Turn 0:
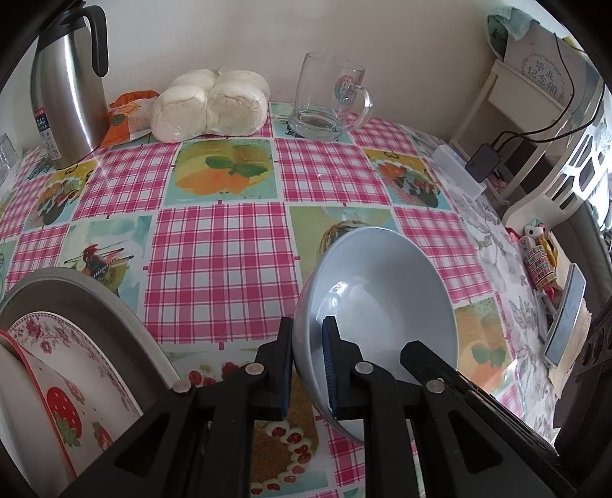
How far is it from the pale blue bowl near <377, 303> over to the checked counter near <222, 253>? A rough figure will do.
12 centimeters.

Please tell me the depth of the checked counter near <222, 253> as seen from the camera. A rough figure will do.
18 centimeters.

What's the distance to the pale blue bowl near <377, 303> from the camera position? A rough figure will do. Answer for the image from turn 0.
15 centimeters.

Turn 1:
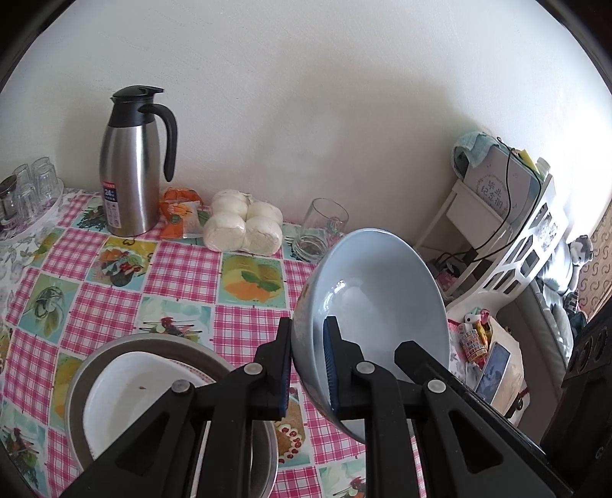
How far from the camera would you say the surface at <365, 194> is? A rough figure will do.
59 centimeters.

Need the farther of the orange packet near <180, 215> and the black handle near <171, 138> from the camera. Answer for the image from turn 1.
The orange packet.

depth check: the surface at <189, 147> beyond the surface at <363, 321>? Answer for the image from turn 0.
Yes.

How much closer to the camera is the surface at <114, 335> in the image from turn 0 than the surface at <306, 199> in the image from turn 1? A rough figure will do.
49 centimeters.

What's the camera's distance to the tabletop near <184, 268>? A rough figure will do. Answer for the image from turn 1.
36 centimeters.

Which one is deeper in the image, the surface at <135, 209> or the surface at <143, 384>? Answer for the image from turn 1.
The surface at <135, 209>.

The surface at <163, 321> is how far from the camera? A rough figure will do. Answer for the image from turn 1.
28 centimeters.

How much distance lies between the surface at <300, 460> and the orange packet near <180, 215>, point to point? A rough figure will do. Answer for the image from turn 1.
44 centimeters.

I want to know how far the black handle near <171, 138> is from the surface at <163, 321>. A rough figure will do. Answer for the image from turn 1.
27 centimeters.

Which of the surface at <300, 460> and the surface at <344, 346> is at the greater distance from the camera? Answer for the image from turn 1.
The surface at <300, 460>.

